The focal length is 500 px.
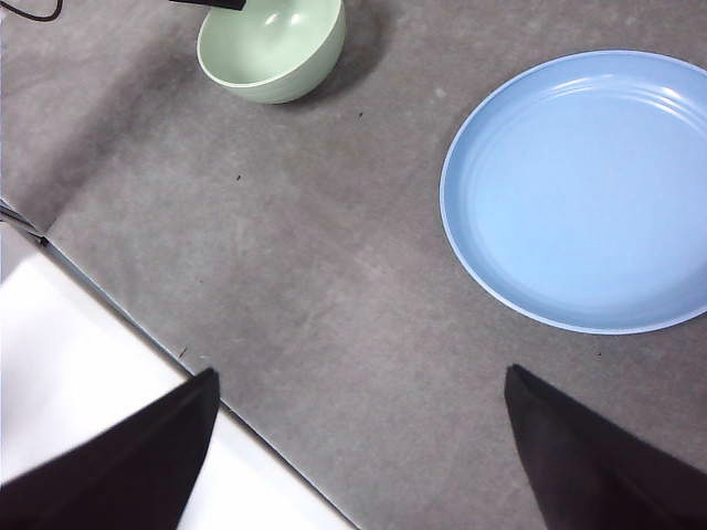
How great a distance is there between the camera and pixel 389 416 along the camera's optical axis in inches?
13.30

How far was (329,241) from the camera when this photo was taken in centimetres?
39.9

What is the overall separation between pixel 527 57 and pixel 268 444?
0.359 m

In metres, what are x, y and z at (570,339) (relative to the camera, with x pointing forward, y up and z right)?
(0.319, -0.049, 0.133)

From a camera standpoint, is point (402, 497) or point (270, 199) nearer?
point (402, 497)

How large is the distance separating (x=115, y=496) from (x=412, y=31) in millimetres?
447

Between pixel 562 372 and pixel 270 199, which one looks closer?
pixel 562 372

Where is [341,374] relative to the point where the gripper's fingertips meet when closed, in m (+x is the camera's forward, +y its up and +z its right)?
(0.235, -0.051, -0.016)

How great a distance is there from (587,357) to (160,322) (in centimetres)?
33.0

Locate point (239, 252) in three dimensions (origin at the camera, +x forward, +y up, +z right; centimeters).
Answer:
(42.3, 0.9, -10.5)

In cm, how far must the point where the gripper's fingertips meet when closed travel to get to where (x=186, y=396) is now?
4.2

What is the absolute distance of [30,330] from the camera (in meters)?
0.463

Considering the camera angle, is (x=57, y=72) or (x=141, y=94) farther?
(x=57, y=72)

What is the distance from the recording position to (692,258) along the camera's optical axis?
307 millimetres

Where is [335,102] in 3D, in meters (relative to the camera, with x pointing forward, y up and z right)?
(0.445, 0.144, -0.024)

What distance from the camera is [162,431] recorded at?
0.307 ft

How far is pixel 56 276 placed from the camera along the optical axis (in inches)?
18.75

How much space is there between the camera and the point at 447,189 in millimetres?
361

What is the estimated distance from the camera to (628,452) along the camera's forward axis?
0.081m

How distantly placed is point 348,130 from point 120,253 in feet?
0.783

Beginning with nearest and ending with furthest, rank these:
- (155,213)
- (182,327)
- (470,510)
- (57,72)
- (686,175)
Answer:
1. (470,510)
2. (686,175)
3. (182,327)
4. (155,213)
5. (57,72)

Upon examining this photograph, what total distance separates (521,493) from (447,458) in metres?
0.047

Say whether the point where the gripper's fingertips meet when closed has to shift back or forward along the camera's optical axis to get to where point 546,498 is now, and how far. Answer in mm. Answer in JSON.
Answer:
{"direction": "back", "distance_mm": 21}

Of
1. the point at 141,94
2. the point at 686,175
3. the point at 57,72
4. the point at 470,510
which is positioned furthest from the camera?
the point at 57,72

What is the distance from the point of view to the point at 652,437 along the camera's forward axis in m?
0.287

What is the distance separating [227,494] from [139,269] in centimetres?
21.2

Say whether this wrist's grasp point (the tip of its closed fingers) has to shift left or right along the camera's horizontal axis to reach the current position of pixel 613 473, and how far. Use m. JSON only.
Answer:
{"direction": "right", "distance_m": 0.038}
